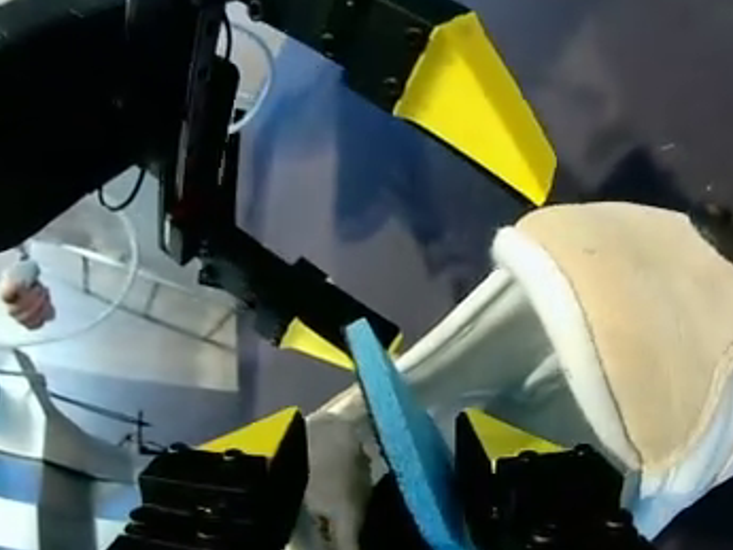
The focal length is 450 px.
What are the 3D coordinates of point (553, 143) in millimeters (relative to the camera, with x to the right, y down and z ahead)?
(95, -67, 208)

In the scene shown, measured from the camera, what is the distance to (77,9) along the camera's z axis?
0.274 ft

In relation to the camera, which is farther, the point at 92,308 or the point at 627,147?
the point at 92,308

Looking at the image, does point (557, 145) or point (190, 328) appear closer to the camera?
point (557, 145)

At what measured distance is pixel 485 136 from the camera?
3.11 inches

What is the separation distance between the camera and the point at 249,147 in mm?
771

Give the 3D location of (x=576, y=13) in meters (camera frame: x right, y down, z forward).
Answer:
(0.117, -0.144, 0.198)

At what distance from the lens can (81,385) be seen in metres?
1.898

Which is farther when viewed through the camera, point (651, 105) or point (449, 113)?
point (651, 105)

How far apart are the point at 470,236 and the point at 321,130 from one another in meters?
0.288

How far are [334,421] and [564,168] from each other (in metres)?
0.159

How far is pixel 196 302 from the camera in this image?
2062 mm

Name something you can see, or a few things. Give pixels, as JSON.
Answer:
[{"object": "insole", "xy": [406, 470]}]

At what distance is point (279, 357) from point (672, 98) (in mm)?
421

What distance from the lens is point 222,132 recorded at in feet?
0.477

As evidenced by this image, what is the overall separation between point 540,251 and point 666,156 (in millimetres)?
138

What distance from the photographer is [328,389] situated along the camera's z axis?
363 mm

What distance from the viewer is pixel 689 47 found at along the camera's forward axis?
0.141 m
